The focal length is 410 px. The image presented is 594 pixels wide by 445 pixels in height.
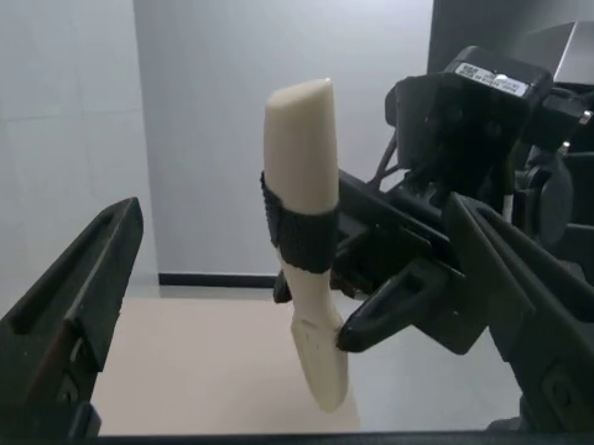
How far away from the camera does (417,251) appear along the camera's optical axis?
0.21 m

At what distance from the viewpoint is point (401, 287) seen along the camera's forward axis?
189mm

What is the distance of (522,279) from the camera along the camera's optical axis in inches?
3.59

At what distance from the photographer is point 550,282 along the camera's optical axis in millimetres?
90

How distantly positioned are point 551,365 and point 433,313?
0.13 meters

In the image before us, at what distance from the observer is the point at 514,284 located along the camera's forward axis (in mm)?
92

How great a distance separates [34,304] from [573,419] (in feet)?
0.35

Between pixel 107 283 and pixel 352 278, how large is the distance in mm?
155

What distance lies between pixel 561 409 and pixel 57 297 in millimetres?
103

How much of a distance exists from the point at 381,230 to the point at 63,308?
0.17 metres

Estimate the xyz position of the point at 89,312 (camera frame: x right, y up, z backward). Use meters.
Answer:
(-0.044, -0.019, -0.082)

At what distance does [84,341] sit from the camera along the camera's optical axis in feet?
0.27

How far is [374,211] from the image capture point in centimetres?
21.9

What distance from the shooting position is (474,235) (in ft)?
0.36

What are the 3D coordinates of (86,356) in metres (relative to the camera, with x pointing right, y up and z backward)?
(-0.046, -0.029, -0.083)

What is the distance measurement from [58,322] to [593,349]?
98 mm

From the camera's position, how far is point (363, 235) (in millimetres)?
219

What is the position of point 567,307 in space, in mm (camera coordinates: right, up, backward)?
(54, -17, -84)
